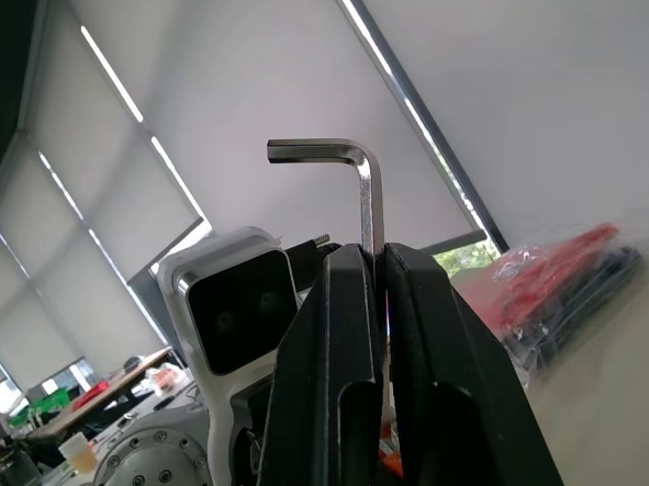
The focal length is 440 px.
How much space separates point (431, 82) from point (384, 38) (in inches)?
5.99

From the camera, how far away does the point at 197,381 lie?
175mm

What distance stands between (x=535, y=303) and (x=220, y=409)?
442 mm

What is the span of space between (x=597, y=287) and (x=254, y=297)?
49.9cm

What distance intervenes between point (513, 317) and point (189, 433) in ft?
1.287

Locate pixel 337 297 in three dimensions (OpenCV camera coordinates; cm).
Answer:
(0.2, 0.9, 7.5)

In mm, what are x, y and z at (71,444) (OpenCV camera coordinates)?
(-658, 528, 1121)

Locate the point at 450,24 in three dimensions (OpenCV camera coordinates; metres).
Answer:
(0.253, -0.438, 0.867)

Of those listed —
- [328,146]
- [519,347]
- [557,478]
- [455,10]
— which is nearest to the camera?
[557,478]

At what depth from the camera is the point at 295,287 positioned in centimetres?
19.7

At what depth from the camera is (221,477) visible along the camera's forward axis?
0.167 meters

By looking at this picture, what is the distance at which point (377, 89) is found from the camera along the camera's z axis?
108.8 centimetres

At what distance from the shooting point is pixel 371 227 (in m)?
0.094

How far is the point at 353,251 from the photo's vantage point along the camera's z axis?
9.4 centimetres

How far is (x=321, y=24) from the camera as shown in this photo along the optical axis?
1109 mm

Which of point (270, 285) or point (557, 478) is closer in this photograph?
point (557, 478)

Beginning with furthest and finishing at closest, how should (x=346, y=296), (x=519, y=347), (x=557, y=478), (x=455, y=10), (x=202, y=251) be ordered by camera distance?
(x=455, y=10) > (x=519, y=347) > (x=202, y=251) > (x=346, y=296) > (x=557, y=478)

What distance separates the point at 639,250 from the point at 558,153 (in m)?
0.347

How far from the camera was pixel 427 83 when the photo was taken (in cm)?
95.9

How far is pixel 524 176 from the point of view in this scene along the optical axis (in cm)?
91.0

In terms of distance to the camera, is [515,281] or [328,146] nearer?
[328,146]

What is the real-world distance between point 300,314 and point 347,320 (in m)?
0.010

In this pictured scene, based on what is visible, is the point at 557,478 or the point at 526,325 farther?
the point at 526,325
